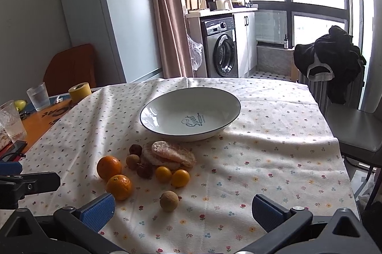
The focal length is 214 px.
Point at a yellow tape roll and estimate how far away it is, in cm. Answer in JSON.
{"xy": [79, 91], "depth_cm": 67.1}
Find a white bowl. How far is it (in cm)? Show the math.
Pixel: (190, 114)
Edges: (139, 115), (239, 113)
Size in the image = sqrt((239 - 139)**2 + (115 - 113)**2) = 100 px
True size ~ 20.4 cm
Distance from the camera = focal length * true size / size in the image = 214 * 20.4 / 100 = 43.7 cm
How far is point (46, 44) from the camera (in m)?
1.15
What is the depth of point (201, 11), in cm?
152.6
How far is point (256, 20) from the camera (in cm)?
246.4
